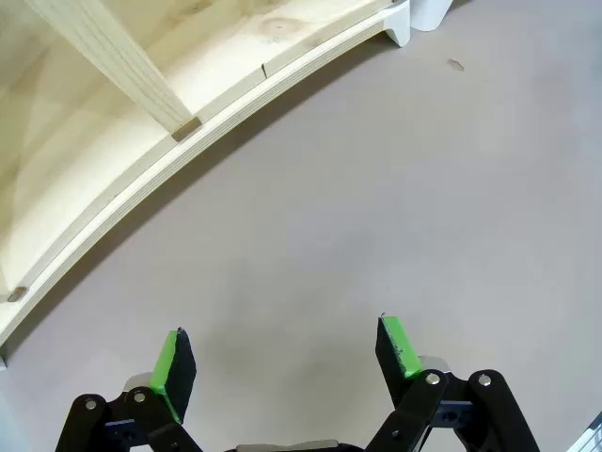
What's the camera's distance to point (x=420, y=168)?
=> 24.5 centimeters
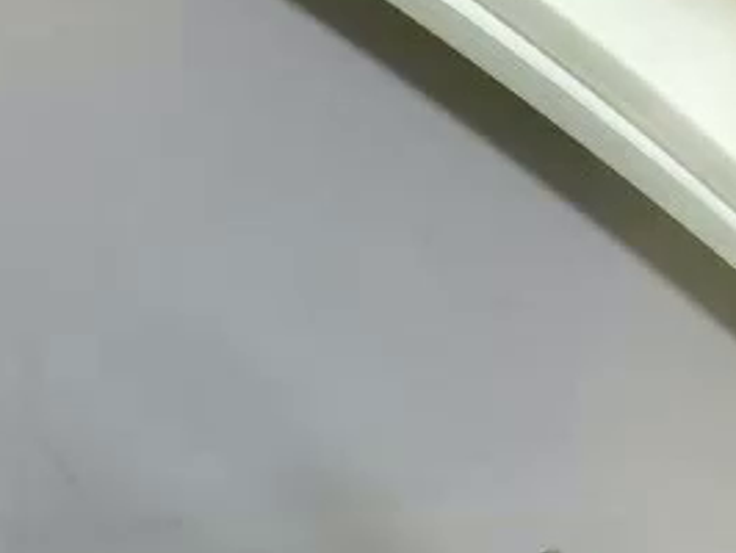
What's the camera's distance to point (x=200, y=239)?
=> 25.5 centimeters
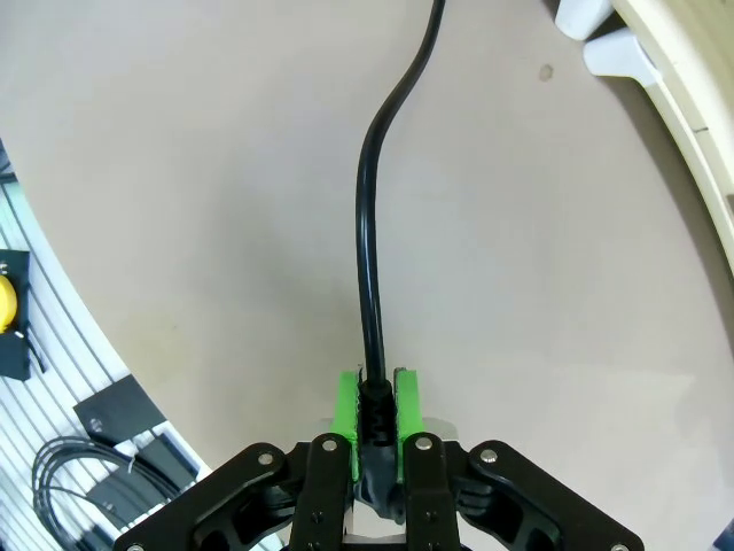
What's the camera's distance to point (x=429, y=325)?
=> 25.7 centimeters
